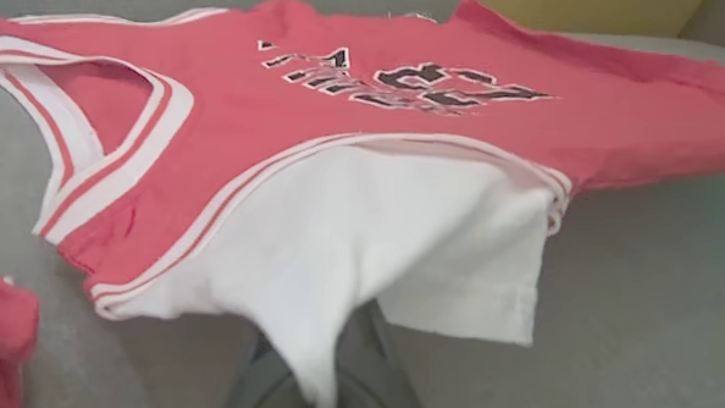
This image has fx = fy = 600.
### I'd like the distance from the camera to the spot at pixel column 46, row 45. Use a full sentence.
The spot at pixel column 46, row 45 appears at a camera distance of 29.9 centimeters.

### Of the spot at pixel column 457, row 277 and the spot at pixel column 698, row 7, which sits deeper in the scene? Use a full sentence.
Checking the spot at pixel column 457, row 277 against the spot at pixel column 698, row 7, the farther from the camera turns out to be the spot at pixel column 698, row 7.

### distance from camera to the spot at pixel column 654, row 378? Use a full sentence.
The depth of the spot at pixel column 654, row 378 is 25.9 centimeters.

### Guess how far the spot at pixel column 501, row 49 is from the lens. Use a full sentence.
In this image, the depth of the spot at pixel column 501, row 49 is roughly 45.0 centimeters.

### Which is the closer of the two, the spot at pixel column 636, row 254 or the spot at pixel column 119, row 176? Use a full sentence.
The spot at pixel column 636, row 254 and the spot at pixel column 119, row 176 differ in depth, and the closer of them is the spot at pixel column 119, row 176.

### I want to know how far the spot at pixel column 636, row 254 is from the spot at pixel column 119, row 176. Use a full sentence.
A straight line from the spot at pixel column 636, row 254 to the spot at pixel column 119, row 176 would be 25.2 centimeters long.

